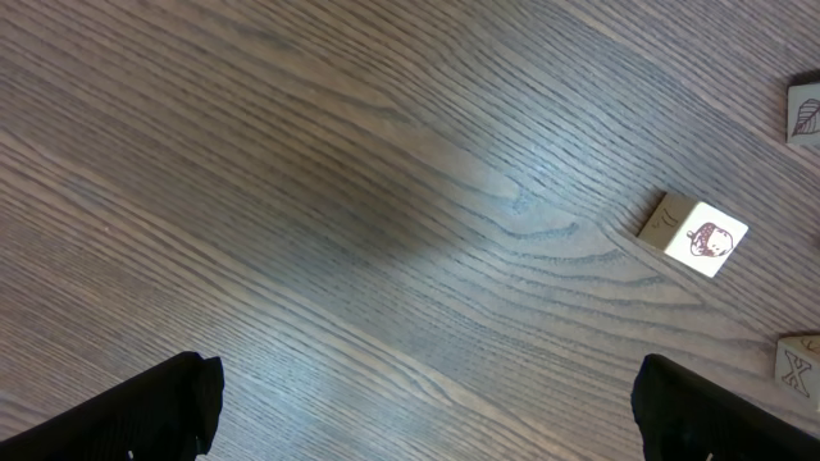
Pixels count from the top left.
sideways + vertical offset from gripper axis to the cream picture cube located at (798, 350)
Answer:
Go 8.8 in to the right and 3.7 in down.
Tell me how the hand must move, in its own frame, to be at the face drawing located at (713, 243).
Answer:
In the end effector's own frame, reaching the face drawing located at (713, 243) takes a move of 6.0 in to the right, 1.0 in down and 4.4 in forward.
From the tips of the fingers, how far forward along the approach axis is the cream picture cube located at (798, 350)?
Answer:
That'd be 4.5 in.
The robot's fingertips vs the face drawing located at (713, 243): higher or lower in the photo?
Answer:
The robot's fingertips are lower in the photo.
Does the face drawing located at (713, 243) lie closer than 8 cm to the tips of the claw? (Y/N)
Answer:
N.
